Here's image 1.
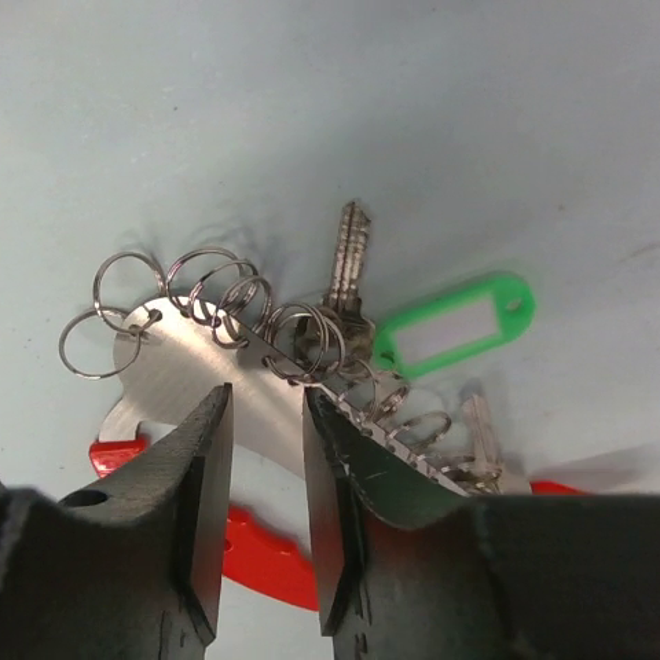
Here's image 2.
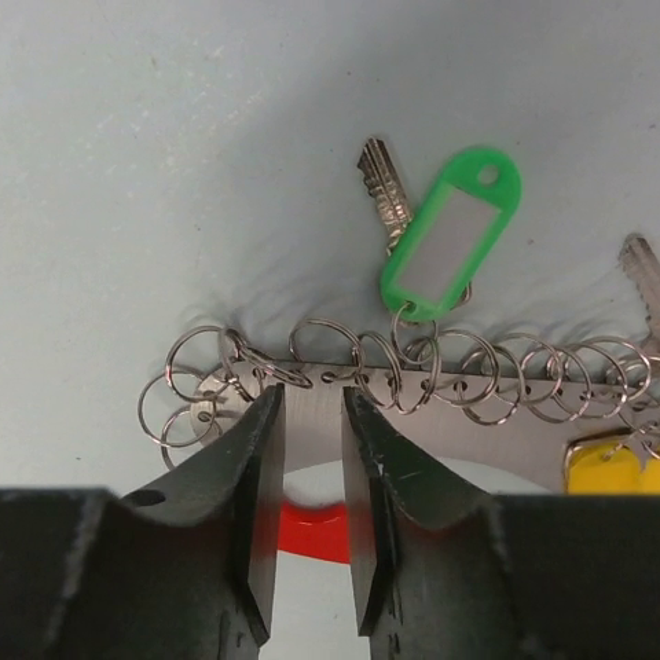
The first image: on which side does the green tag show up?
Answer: right
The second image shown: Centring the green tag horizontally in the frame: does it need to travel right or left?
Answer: left
